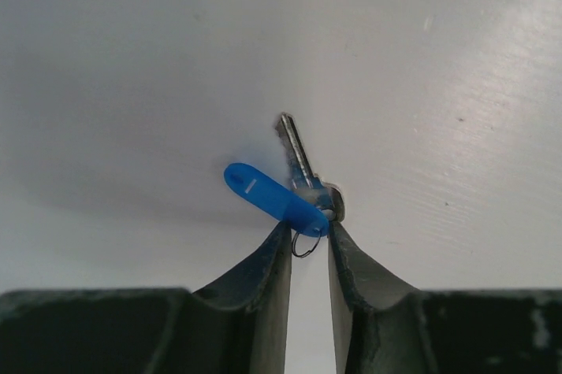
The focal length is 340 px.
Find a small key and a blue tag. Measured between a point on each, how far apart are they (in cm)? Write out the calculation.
Small key: at (319, 194), depth ≈ 14.2 cm
Blue tag: at (249, 183), depth ≈ 13.7 cm
Offset across the image ≈ 2.9 cm
Depth offset = 14.2 − 13.7 = 0.5 cm
Total distance = √(offset across the image² + depth offset²) = √(2.9² + 0.5²) = 2.9 cm
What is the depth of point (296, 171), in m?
0.138
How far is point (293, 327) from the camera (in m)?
0.201
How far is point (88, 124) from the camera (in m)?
0.135
